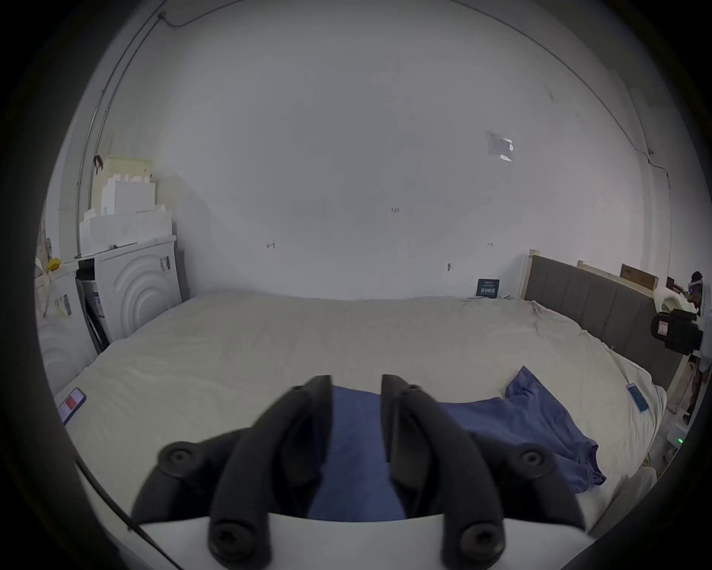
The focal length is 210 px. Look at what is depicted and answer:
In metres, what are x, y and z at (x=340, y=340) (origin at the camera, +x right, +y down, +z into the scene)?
(-0.053, 0.178, 0.672)

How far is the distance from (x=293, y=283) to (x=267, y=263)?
178mm

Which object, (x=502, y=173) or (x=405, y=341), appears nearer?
(x=405, y=341)

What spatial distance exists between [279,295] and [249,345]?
507mm

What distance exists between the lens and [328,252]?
1.056 metres

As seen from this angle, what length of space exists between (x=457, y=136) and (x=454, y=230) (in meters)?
0.558

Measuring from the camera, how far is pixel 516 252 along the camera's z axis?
109.8 cm

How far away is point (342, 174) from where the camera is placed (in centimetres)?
94.7

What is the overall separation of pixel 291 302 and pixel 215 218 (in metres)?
0.663

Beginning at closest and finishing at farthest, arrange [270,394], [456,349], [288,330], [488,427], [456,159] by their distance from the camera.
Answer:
1. [488,427]
2. [270,394]
3. [456,349]
4. [288,330]
5. [456,159]

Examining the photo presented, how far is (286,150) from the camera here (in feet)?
2.919

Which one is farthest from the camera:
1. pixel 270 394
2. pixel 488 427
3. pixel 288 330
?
pixel 288 330

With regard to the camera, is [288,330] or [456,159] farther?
[456,159]

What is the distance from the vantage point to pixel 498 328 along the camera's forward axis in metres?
0.735

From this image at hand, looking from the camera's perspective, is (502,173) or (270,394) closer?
(270,394)

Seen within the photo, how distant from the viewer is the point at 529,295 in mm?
1029

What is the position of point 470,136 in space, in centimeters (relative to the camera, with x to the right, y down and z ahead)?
(65.5, -86.0, 89.1)

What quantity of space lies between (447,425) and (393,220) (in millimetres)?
1047

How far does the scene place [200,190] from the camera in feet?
3.002

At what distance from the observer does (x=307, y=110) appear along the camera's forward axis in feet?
2.707

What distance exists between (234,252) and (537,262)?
178.1 cm

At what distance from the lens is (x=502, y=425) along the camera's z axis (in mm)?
308

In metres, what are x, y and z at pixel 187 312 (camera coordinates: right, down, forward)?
(-0.750, 0.118, 0.729)
